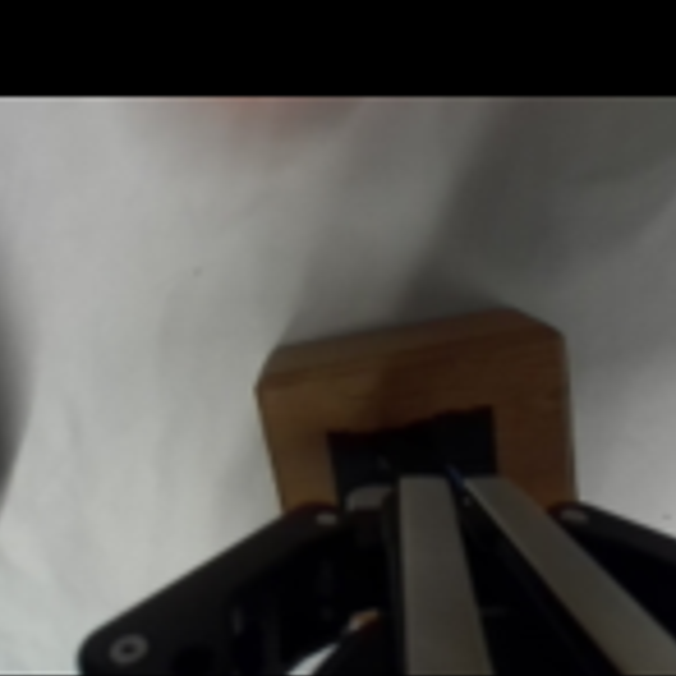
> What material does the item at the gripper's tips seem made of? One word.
Wood
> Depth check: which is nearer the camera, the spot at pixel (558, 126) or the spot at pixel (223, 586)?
The spot at pixel (223, 586), I think.
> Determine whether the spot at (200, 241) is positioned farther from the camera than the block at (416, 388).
Yes.
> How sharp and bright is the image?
Blurry and rather dim
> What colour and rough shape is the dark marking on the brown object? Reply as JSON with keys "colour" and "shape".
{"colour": "black", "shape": "rectangle"}
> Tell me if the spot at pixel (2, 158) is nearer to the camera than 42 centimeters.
Yes.
